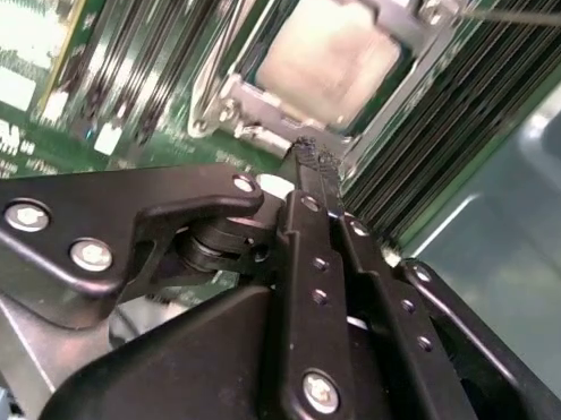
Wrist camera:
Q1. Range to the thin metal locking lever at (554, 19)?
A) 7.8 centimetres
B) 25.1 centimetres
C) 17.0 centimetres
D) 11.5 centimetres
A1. C) 17.0 centimetres

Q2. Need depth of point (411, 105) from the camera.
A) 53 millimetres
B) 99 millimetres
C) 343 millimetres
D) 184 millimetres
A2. D) 184 millimetres

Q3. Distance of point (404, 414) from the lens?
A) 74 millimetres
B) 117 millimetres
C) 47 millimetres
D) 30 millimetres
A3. A) 74 millimetres

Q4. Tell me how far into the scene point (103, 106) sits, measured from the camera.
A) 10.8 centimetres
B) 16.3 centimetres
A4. B) 16.3 centimetres

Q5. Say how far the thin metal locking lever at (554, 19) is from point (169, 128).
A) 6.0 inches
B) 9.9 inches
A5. A) 6.0 inches

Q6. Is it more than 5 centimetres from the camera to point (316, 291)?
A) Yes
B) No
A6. A) Yes

